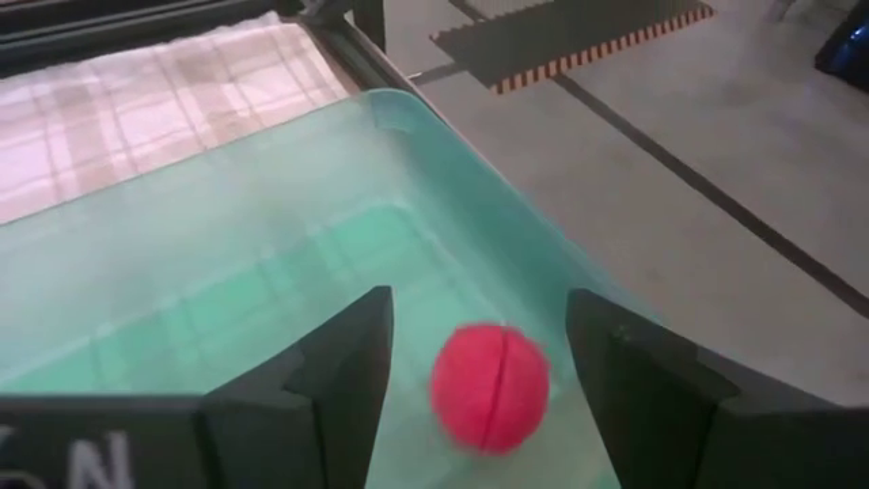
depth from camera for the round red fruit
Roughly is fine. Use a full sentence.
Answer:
Relative to the camera, the round red fruit sits at a depth of 153 mm.
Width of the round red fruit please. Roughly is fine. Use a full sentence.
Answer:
The width across the round red fruit works out to 44 mm.
